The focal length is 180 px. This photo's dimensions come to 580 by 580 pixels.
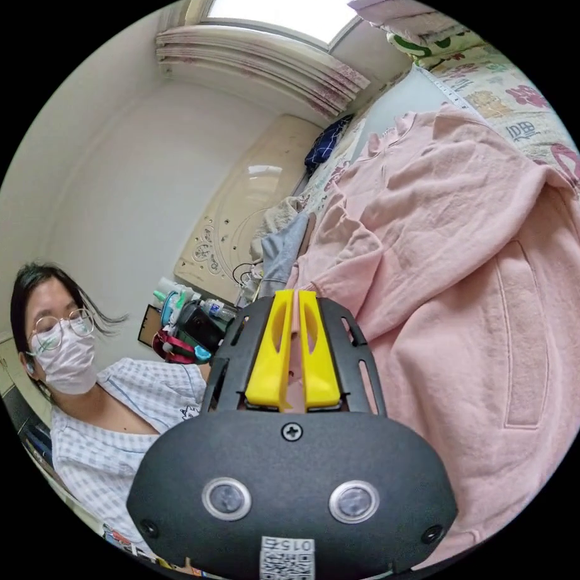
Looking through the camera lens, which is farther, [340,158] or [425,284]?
[340,158]

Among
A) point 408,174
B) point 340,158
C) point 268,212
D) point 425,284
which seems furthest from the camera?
point 268,212

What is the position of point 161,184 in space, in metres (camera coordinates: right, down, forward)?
(-1.751, -1.459, 1.823)

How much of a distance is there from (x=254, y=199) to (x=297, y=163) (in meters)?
0.851

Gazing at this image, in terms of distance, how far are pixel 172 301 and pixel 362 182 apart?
6.111 ft

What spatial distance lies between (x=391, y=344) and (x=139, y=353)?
2.803 meters

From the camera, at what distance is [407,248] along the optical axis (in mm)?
299

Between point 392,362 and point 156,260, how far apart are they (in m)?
2.515

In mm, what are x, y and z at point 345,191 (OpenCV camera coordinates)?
(250, -454, 728)

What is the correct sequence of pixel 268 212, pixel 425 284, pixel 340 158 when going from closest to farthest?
pixel 425 284, pixel 340 158, pixel 268 212

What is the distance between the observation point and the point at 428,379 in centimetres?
17.4

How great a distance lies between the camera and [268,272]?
99.0 cm

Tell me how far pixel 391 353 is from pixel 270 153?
2841 mm

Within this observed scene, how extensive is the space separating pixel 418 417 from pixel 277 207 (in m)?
1.977

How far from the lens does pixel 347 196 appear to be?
68.1cm

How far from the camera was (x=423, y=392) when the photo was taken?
0.174m

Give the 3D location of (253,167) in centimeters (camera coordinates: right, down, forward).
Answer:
(-51.3, -169.6, 210.6)

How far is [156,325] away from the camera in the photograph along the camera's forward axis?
72.91 inches

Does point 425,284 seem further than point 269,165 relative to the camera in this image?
No

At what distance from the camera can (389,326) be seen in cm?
28.1

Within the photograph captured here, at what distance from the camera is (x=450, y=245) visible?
8.10 inches

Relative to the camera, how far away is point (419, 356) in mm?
201

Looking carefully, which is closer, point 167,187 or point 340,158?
point 340,158
